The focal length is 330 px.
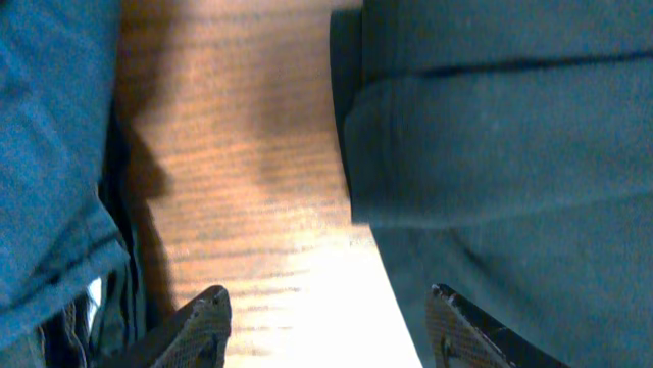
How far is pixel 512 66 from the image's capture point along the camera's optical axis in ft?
0.506

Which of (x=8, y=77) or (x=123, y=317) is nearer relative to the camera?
(x=8, y=77)

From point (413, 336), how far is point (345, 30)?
0.518ft

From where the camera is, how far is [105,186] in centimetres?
14.4

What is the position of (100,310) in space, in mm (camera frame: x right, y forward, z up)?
(-108, 155, -59)

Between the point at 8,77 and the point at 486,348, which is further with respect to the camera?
the point at 8,77

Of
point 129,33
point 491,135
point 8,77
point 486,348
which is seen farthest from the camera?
point 129,33

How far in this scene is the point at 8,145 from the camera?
98 mm

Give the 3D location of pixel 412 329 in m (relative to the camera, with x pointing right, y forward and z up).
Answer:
(0.043, 0.169, -0.074)

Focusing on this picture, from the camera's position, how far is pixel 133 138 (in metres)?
0.178

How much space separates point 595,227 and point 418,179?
0.088m

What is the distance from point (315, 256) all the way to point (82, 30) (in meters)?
0.130

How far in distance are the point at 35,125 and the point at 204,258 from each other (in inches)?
3.90

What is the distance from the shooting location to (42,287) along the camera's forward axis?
12.8 centimetres

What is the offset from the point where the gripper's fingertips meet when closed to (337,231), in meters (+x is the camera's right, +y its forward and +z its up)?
(0.005, 0.075, 0.010)

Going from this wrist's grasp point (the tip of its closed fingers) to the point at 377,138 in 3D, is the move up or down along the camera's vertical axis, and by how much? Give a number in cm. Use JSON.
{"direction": "up", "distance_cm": 5.6}

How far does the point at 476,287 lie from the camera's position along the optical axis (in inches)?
6.47

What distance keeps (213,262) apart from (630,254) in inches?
8.13

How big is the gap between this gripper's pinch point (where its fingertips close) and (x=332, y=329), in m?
0.089

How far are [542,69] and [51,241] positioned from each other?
8.37 inches

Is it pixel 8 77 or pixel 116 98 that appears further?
pixel 116 98

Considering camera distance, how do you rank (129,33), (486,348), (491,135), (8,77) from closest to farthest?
1. (486,348)
2. (8,77)
3. (491,135)
4. (129,33)

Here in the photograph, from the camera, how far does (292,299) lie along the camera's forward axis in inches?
6.87

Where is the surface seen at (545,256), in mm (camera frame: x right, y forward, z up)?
(105, 160, -35)

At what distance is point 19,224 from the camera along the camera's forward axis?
0.103 metres

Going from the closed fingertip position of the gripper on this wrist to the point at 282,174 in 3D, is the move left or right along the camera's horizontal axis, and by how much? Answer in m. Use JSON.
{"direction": "left", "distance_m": 0.023}

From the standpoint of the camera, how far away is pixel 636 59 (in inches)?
5.92
